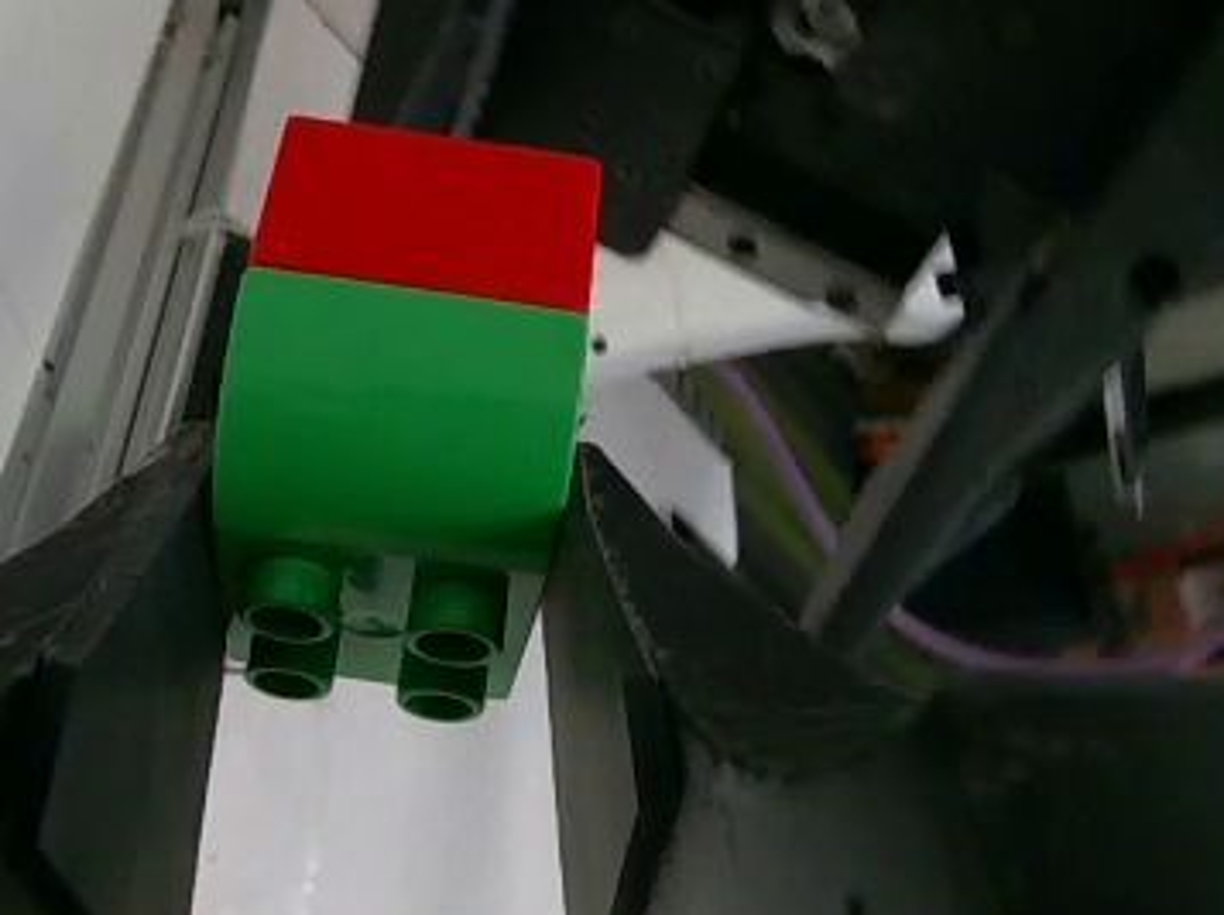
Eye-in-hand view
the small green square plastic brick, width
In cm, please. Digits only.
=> 3.1
